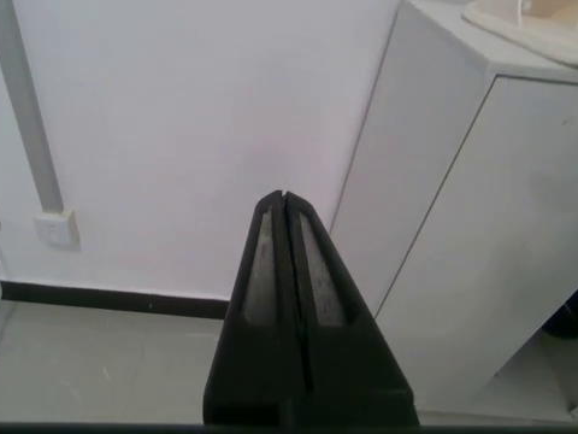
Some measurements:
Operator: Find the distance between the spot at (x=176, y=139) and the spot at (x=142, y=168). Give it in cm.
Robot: 9.5 cm.
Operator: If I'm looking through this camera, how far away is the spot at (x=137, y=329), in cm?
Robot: 96.6 cm.
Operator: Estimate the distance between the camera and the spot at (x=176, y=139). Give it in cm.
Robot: 72.9 cm.
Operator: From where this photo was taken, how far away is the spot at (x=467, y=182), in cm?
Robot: 47.2 cm.
